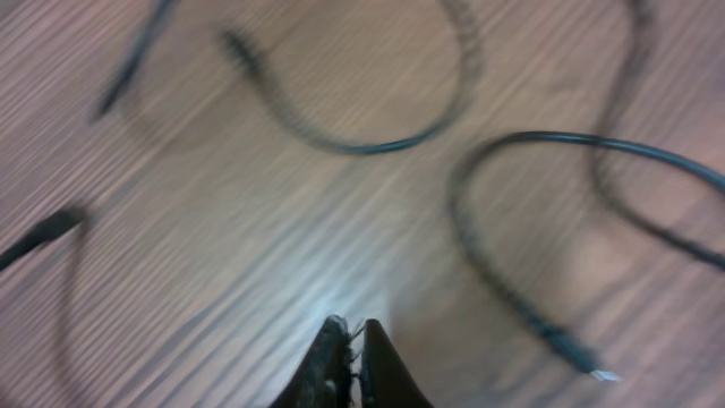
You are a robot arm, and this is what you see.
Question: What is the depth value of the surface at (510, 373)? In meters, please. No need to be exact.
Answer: 0.16 m.

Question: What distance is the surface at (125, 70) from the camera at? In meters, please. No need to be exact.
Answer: 0.23 m.

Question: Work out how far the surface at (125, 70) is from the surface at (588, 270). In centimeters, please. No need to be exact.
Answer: 28 cm.

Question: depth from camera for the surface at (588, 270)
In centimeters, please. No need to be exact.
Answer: 17 cm.

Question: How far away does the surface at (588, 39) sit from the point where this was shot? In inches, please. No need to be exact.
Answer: 8 in.

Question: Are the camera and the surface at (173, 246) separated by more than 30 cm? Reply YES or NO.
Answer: NO.

